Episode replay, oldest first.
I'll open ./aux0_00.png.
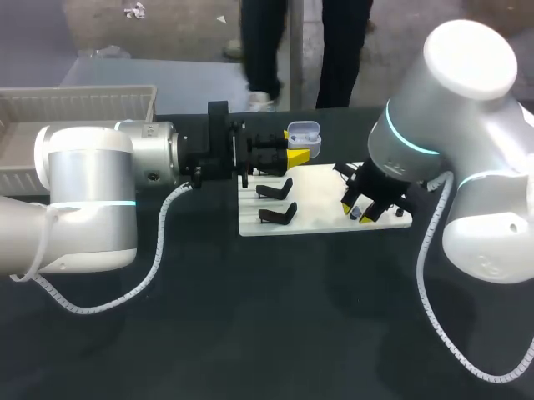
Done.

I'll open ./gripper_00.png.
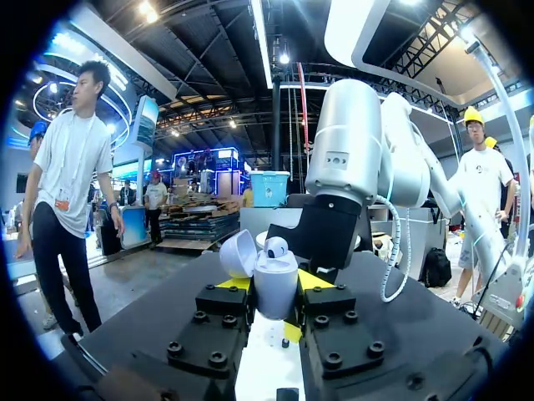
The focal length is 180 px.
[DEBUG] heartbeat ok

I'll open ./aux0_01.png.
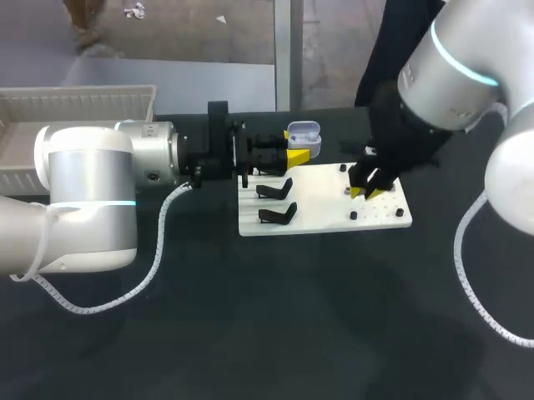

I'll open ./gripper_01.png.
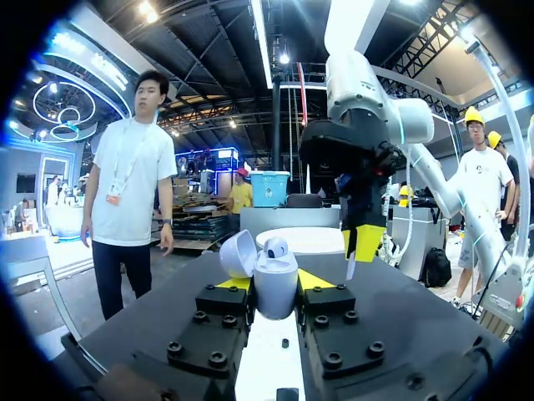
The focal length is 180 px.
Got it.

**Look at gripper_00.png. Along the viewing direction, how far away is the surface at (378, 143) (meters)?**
Close to 0.182 metres.

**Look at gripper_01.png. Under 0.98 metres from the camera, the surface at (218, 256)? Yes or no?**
yes

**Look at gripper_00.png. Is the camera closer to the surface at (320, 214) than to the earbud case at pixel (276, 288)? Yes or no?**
no

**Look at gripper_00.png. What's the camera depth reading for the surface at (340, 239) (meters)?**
Approximately 0.171 metres.

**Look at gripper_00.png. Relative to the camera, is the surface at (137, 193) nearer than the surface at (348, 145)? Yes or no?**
no

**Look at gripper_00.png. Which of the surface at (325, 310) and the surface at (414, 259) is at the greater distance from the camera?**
It would be the surface at (414, 259).

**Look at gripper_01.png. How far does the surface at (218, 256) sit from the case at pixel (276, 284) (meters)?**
Roughly 0.589 metres in a straight line.

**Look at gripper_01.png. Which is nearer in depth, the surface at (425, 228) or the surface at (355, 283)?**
The surface at (355, 283), by the look of it.

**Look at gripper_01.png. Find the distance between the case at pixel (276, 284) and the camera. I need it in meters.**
Its depth is about 0.087 metres.

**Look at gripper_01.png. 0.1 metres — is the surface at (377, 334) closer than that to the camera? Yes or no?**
no

